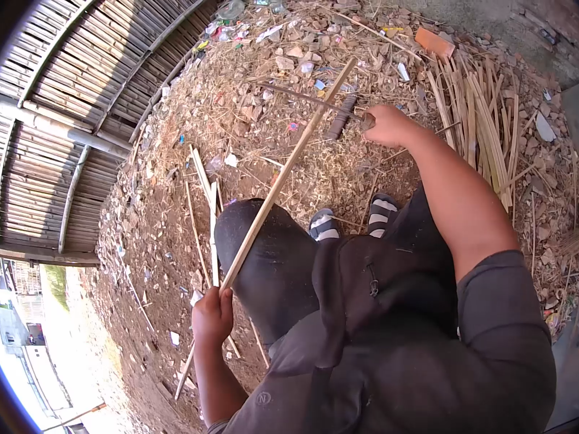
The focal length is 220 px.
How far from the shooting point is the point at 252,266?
0.413 meters

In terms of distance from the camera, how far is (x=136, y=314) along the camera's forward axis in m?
1.115

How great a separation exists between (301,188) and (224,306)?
0.550 meters

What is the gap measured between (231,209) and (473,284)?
427 millimetres

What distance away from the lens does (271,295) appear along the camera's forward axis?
40.7 cm

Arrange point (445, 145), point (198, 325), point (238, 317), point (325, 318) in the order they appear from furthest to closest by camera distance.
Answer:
point (238, 317)
point (198, 325)
point (445, 145)
point (325, 318)

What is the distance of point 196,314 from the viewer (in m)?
0.374

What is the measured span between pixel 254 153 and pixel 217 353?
2.531ft

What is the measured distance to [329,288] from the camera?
0.885ft

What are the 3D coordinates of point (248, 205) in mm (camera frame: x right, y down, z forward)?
(-81, -22, 439)

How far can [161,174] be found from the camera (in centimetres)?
112.8

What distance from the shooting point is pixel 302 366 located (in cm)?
24.6

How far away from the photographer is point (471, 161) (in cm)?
55.6

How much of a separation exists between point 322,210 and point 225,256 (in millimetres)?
445

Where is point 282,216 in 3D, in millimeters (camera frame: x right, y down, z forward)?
(-15, -1, 446)

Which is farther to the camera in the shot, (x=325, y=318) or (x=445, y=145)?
(x=445, y=145)

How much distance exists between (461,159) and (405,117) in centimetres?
13.5

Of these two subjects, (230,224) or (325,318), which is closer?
(325,318)

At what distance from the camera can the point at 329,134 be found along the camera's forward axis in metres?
0.822

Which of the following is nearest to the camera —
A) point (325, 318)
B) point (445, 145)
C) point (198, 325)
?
point (325, 318)

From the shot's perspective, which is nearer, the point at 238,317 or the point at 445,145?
the point at 445,145

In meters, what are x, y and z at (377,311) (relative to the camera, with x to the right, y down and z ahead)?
(0.097, 0.107, 0.219)

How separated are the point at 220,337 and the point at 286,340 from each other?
12.7 cm
